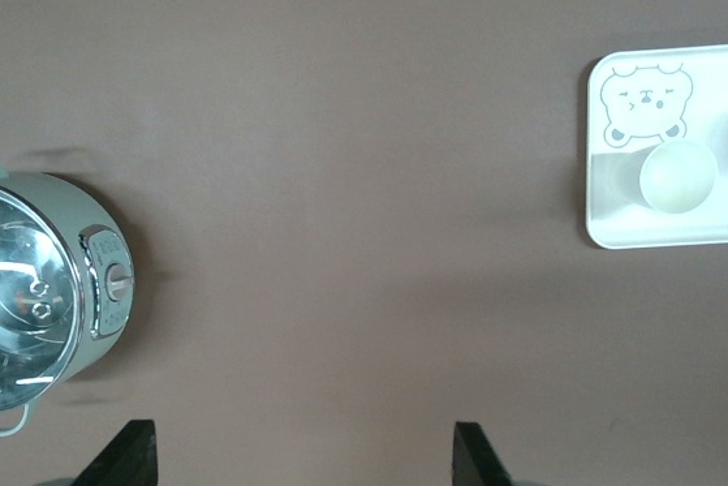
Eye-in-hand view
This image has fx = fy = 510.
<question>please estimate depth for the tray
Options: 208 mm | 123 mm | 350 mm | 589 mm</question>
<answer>589 mm</answer>
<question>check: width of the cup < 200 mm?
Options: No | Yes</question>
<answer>Yes</answer>
